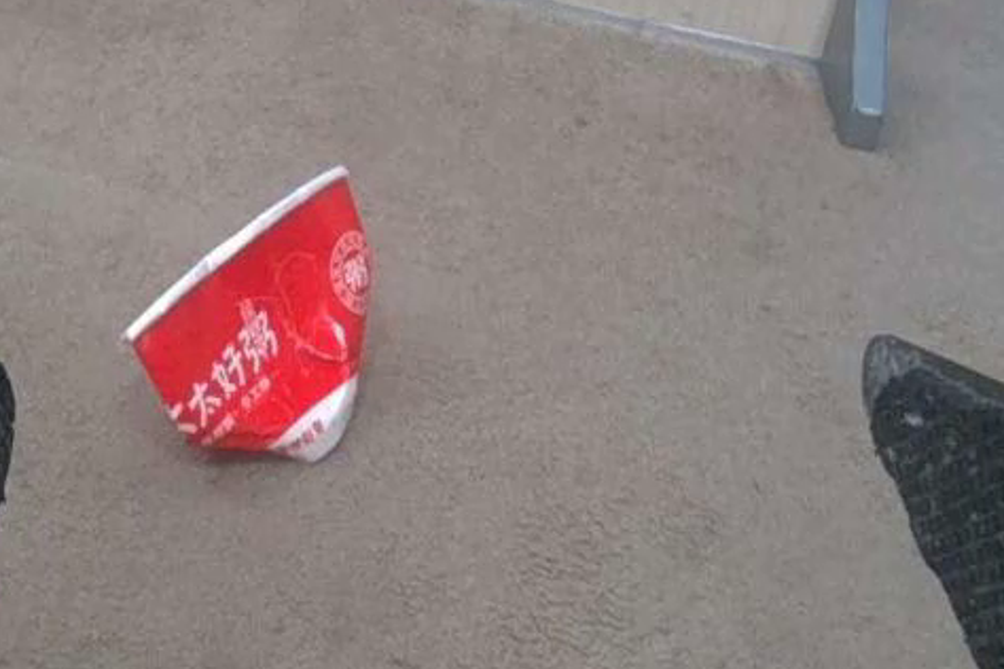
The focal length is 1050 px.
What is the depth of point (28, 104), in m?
0.805
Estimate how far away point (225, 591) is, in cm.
51.3
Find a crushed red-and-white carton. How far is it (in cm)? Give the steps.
Location: (267, 333)
Edge pixels: (174, 423), (373, 276)
Apparent size = √((373 - 174)² + (423 - 276)²) = 247 px
Physical size ≈ 13.4 cm
Distance from the camera = focal length · physical size / apparent size = 1050 · 13.4 / 247 = 57.0 cm
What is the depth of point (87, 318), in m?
0.644
